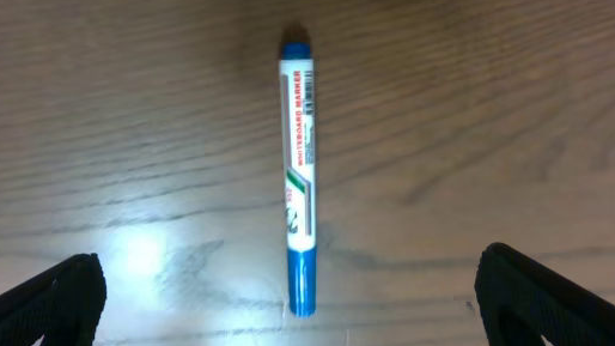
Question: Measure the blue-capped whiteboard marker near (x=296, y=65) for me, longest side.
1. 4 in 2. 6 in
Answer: 2

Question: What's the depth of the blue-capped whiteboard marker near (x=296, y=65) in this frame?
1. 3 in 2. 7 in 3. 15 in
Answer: 2

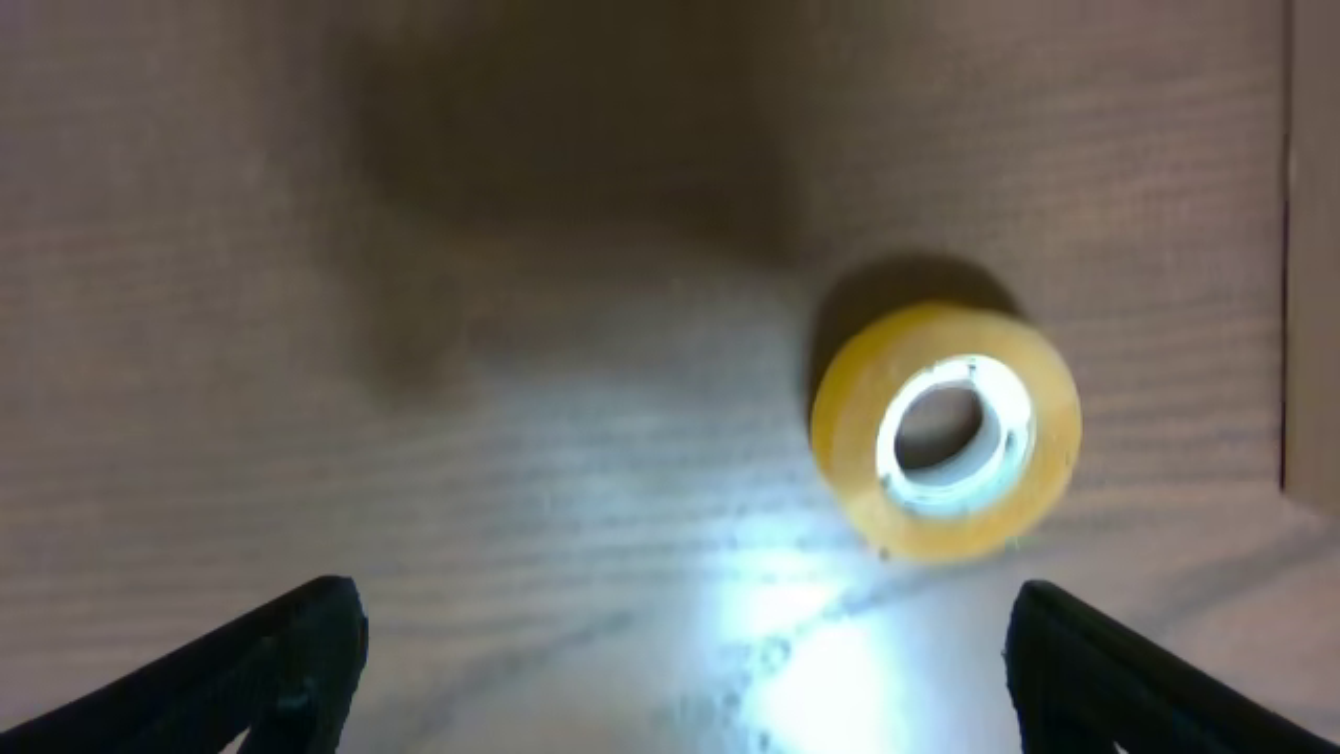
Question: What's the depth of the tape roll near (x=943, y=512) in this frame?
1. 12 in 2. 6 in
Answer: 2

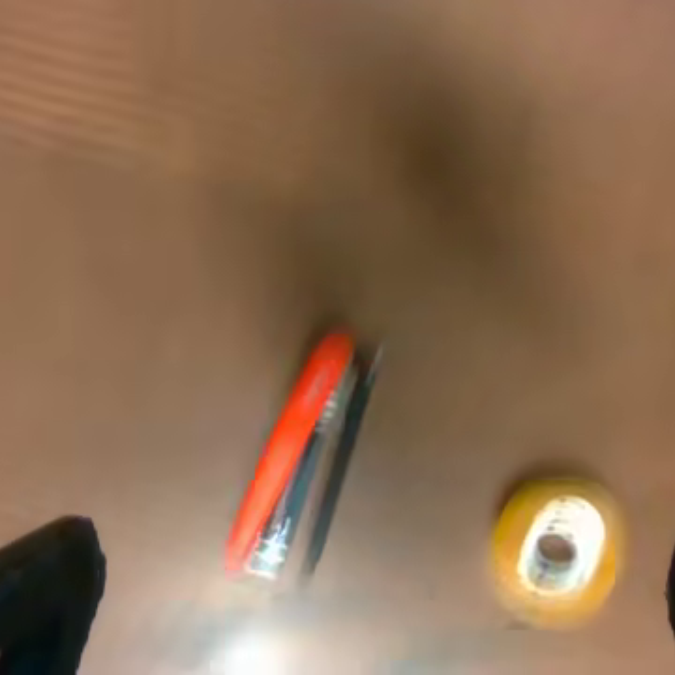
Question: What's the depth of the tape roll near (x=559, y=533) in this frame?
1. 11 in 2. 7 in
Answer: 1

